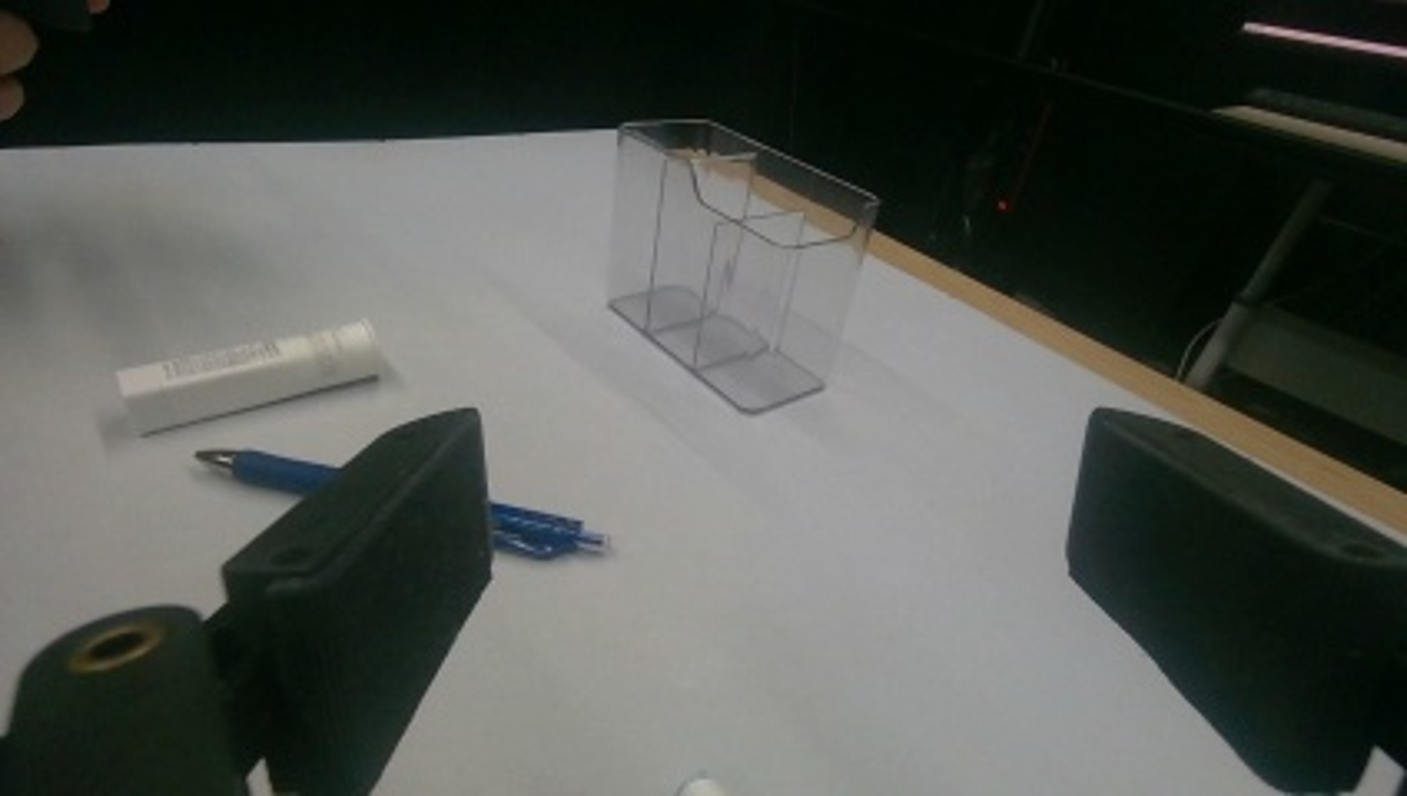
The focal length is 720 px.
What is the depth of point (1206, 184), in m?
1.62
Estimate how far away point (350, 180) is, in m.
0.51
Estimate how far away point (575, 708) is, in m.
0.20
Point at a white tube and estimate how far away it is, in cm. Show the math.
Location: (194, 389)
Endpoints: (243, 347), (257, 402)
Size in the image = √((257 − 243)² + (402 − 347)²) = 57 px
True size ≈ 2.2 cm
Depth = focal length × true size / size in the image = 720 × 2.2 / 57 = 27.8 cm
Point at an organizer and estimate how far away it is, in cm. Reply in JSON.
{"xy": [741, 233], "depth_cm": 30.5}
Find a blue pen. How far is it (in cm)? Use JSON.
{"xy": [539, 535], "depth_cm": 24.7}
